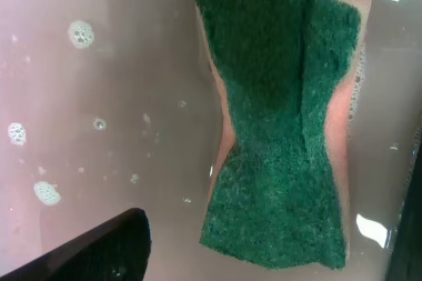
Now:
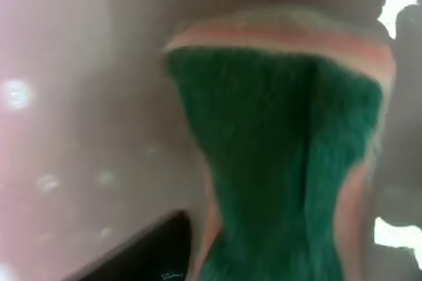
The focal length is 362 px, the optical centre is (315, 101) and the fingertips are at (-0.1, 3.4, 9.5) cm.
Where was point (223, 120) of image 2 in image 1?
[239, 37]
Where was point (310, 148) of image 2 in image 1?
[305, 57]
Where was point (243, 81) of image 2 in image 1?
[254, 5]
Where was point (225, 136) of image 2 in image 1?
[241, 50]
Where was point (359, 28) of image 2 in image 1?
out of view
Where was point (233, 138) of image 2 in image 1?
[247, 51]
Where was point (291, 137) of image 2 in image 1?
[291, 48]
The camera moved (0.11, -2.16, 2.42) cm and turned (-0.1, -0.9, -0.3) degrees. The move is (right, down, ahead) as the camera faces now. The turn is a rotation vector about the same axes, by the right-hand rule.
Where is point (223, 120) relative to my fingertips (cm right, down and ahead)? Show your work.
Same point in image 1: (239, 37)
Lens distortion: small
Corrected for the turn = (239, 37) rotated by (0.1, 0.9, 0.3) degrees = (245, 36)
Shift in y = 36 - 120 = -84 px
Pixels from centre = 36 - 101 = -65 px
Depth = (focal length * move down - pixels from centre * move ahead) / shift = (362 * (-2.16) - (-65) * 2.42) / (-84) = (-781.92 - (-157.3)) / (-84) = -624.62 / (-84) = 7.4 cm
Right of the camera = (x - centre x) * depth / focal length = (223 - 315) * 7.4 / 362 = -1.9 cm
Down from the camera = (y - centre y) * depth / focal length = (120 - 101) * 7.4 / 362 = 0.4 cm
From the fingertips = (right, down, depth) - fingertips = (-1.9, 0.4, 7.4) - (-0.1, 3.4, 9.5) = (-1.8, -3.0, -2.1) cm
Between the fingers? no
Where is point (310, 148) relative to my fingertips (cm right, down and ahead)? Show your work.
Same point in image 1: (305, 57)
Lens distortion: small
Corrected for the turn = (305, 57) rotated by (0.1, 0.9, 0.3) degrees = (311, 56)
Shift in y = 56 - 148 = -92 px
Pixels from centre = 56 - 101 = -45 px
Depth = (focal length * move down - pixels from centre * move ahead) / shift = (362 * (-2.16) - (-45) * 2.42) / (-92) = (-781.92 - (-108.9)) / (-92) = -673.02 / (-92) = 7.3 cm
Right of the camera = (x - centre x) * depth / focal length = (310 - 315) * 7.3 / 362 = -0.1 cm
Down from the camera = (y - centre y) * depth / focal length = (148 - 101) * 7.3 / 362 = 0.9 cm
From the fingertips = (right, down, depth) - fingertips = (-0.1, 0.9, 7.3) - (-0.1, 3.4, 9.5) = (0.0, -2.5, -2.2) cm
Between the fingers? no
